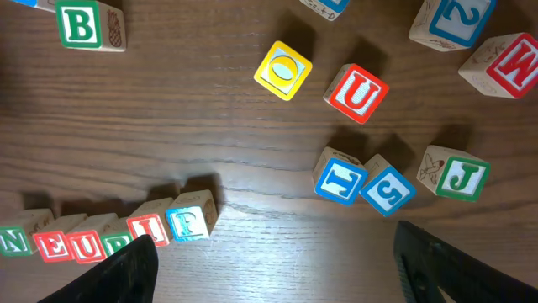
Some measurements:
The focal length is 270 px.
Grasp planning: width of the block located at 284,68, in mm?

Just about 30 millimetres.

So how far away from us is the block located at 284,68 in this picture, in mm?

180 millimetres.

